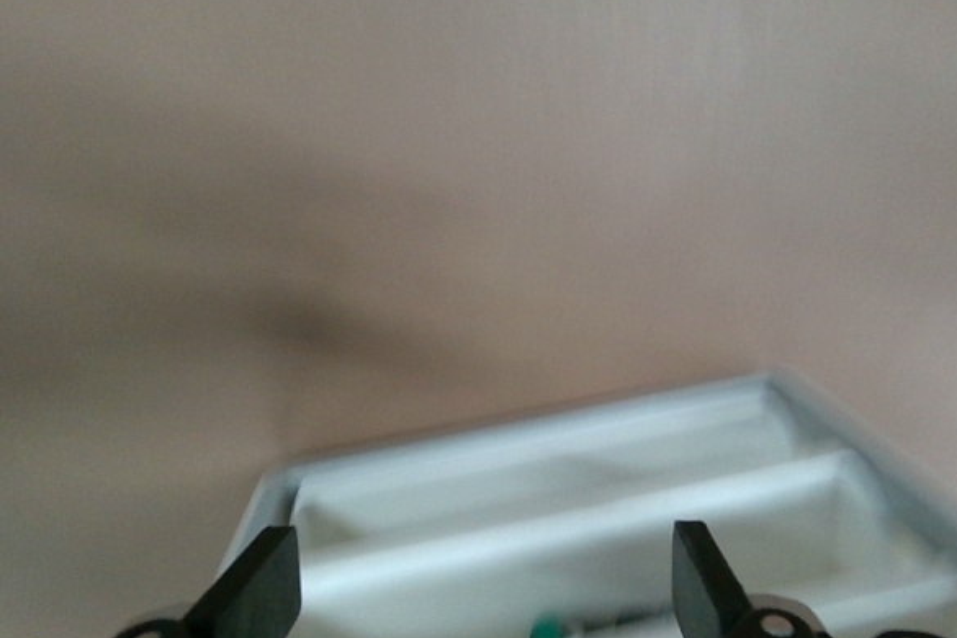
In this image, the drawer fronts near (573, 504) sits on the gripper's right.
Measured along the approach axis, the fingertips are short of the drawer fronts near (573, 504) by 10.1 centimetres.
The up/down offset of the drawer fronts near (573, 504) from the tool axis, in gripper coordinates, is 3.4 centimetres down.
